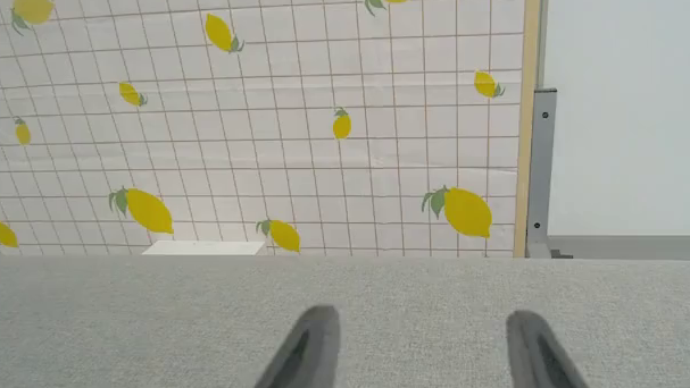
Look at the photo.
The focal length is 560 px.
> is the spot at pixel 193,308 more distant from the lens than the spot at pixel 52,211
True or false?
false
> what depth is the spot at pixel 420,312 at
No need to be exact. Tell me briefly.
Estimated at 36 cm.
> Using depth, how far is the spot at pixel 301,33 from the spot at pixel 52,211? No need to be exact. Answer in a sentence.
The distance is about 62 cm.
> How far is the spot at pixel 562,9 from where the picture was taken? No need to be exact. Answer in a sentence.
The depth is 97 cm.
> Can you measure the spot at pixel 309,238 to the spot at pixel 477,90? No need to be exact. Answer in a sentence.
It's about 40 cm.
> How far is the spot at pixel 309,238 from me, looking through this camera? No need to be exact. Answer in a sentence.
The spot at pixel 309,238 sits about 104 cm away.
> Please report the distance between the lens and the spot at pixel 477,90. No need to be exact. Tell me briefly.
Looks like 88 cm.
